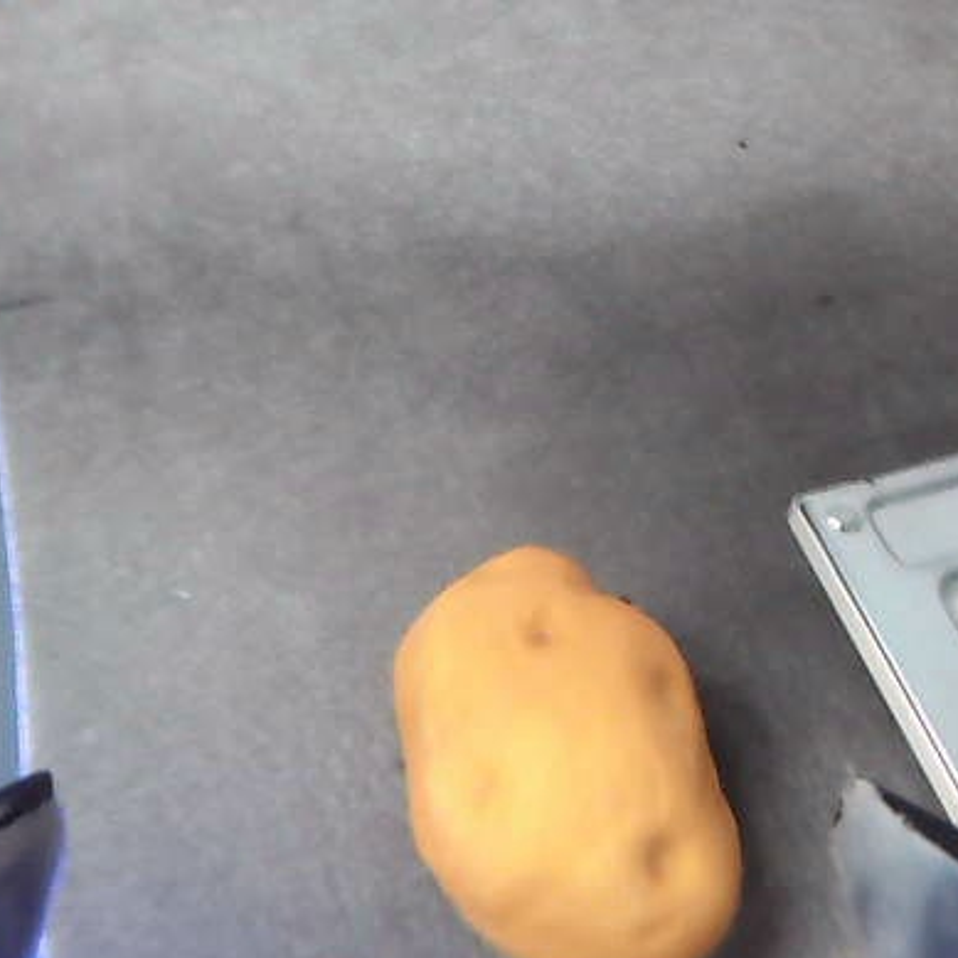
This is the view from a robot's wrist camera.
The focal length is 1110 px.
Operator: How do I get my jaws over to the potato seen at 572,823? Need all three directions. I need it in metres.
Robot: Relative to the gripper's fingertips, the potato seen at 572,823 is positioned 0.022 meters right, 0.042 meters down and 0.059 meters forward.
